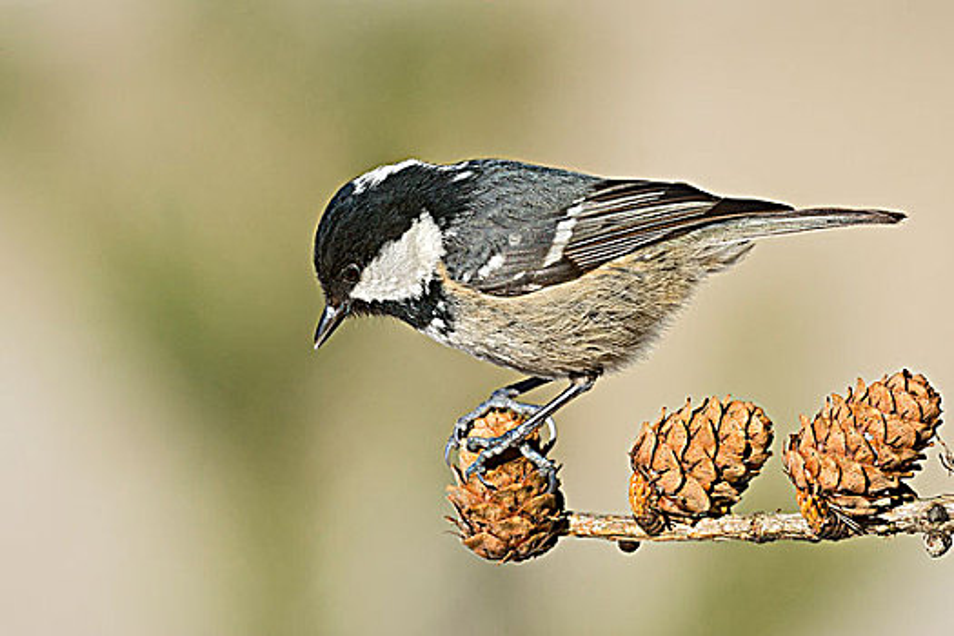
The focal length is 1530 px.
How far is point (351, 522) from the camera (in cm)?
41.2
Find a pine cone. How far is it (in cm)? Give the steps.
Position in the image: (862, 451)
Opposite edges: (805, 518), (925, 380)
Apparent size = √((925 − 805)² + (518 − 380)²) = 183 px
True size ≈ 2.7 cm
Depth = focal length × true size / apparent size = 1530 × 2.7 / 183 = 22.6 cm
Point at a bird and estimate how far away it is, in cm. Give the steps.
Position in the image: (533, 268)
Opposite edges: (320, 278), (898, 218)
Apparent size = √((898 − 320)² + (278 − 218)²) = 581 px
True size ≈ 12.3 cm
Depth = focal length × true size / apparent size = 1530 × 12.3 / 581 = 32.4 cm
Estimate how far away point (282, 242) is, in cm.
40.1
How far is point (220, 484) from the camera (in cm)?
39.6
